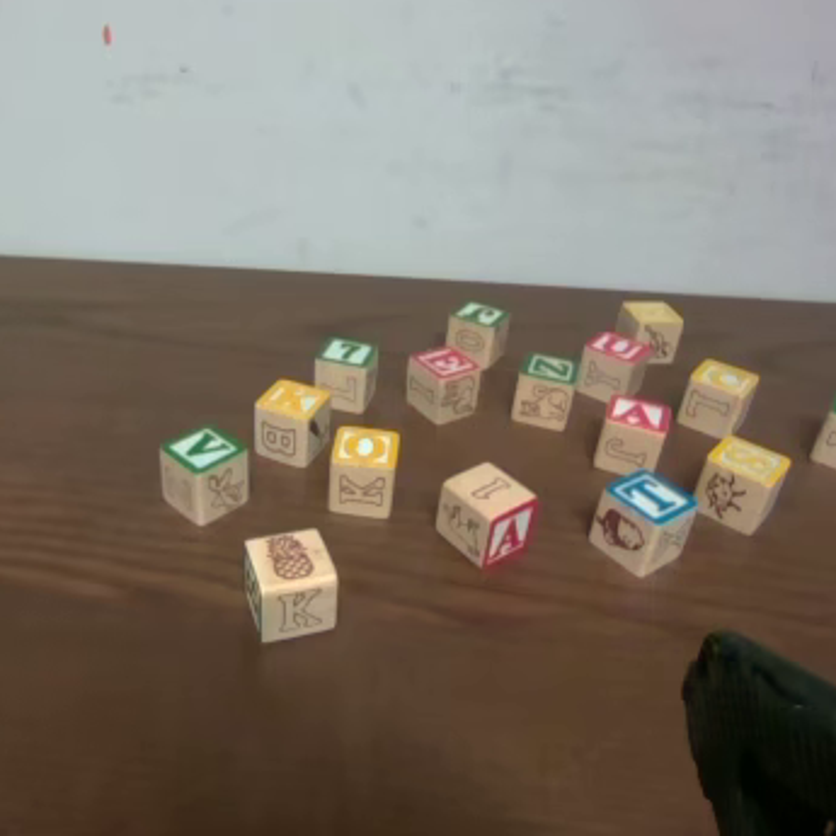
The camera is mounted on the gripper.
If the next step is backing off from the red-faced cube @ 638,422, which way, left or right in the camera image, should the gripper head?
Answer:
left
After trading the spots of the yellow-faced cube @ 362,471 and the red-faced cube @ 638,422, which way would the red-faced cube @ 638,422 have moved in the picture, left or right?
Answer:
left
